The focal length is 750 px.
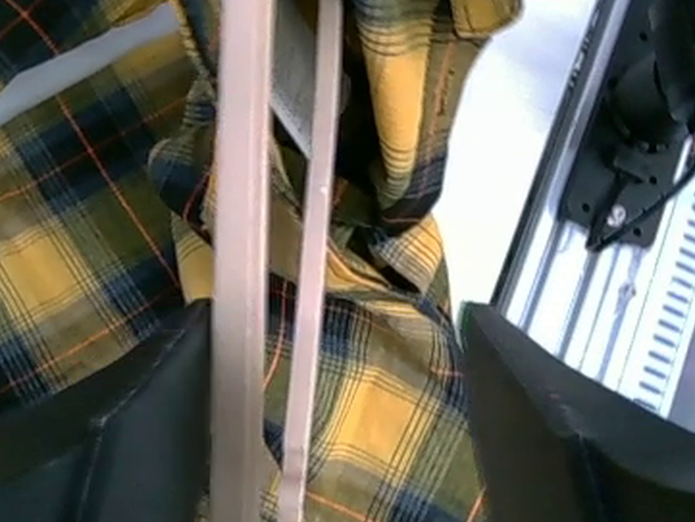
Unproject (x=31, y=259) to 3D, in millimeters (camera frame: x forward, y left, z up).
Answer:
(449, 189, 1)

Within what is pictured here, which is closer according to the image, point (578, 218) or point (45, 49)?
point (45, 49)

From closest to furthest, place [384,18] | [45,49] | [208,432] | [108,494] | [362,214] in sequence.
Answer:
[108,494] → [208,432] → [384,18] → [362,214] → [45,49]

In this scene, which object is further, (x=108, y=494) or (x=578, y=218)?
(x=578, y=218)

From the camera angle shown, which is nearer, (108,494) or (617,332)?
(108,494)

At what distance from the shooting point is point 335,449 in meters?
0.389

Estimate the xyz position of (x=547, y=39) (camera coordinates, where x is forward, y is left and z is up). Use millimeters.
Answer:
(531, -145, 160)

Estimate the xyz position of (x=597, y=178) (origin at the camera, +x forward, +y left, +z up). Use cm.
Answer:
(51.3, -17.3, 5.7)

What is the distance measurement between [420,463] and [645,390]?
196 mm

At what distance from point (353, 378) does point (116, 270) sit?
0.167 metres

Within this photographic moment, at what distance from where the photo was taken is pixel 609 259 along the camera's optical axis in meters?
0.514

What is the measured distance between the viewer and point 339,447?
1.278 ft

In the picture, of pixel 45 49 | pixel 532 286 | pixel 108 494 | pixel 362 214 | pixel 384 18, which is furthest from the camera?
pixel 532 286

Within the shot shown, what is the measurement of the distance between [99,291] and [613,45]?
1.282 ft

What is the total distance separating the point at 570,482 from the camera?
7.0cm

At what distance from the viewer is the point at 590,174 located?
513mm

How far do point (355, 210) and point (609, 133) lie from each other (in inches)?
10.48

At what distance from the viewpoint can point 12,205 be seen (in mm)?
452

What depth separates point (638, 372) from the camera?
506 millimetres

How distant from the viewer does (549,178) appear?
514 mm

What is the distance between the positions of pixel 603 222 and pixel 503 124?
0.313ft

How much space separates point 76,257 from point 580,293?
1.071 ft

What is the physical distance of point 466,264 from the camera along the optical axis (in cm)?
49.8
